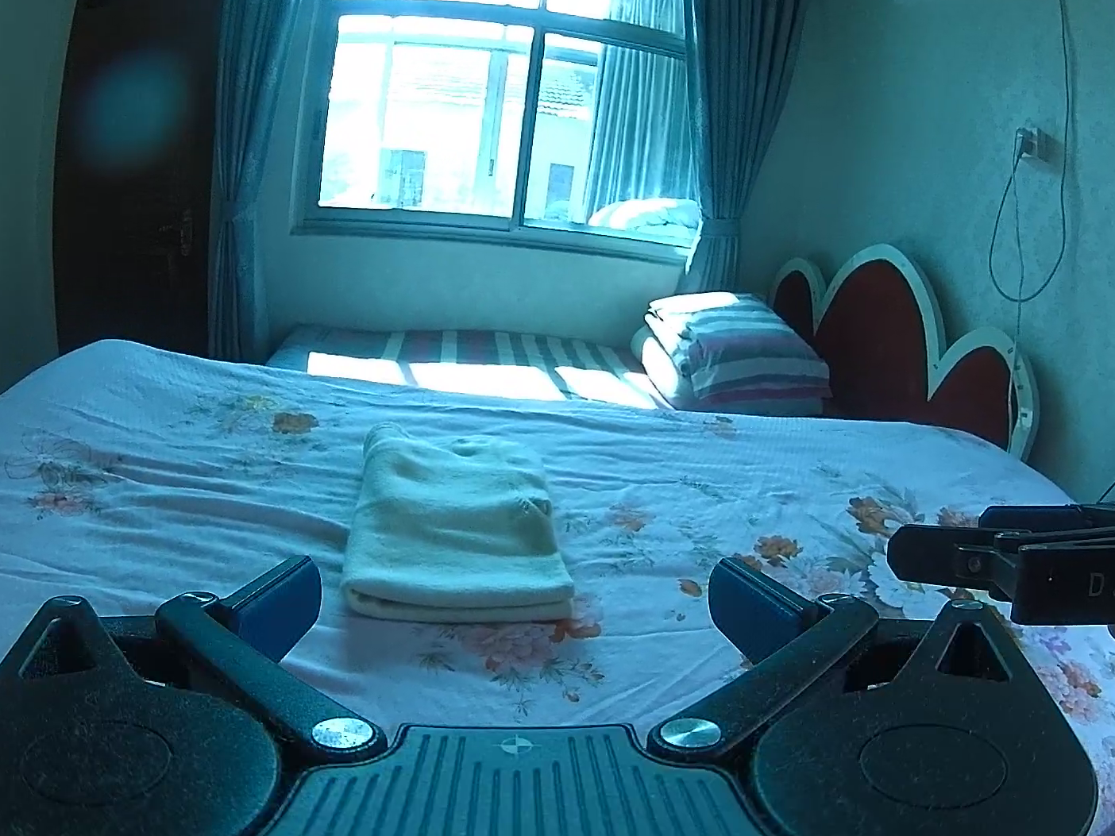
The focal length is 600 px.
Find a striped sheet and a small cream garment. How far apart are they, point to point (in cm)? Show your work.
Striped sheet: at (486, 355), depth ≈ 210.9 cm
Small cream garment: at (456, 530), depth ≈ 50.7 cm
Gap in the image plane ≈ 33.4 cm
Depth gap = 210.9 - 50.7 = 160.2 cm
Straight-line distance = √(gap in the image plane² + depth gap²) = √(33.4² + 160.2²) = 163.6 cm
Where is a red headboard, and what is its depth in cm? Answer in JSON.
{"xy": [891, 339], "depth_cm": 160.6}
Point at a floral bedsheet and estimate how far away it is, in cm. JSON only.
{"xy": [160, 475], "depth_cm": 54.8}
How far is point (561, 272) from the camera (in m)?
2.30
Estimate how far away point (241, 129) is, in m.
1.81
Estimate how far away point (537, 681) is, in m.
0.38
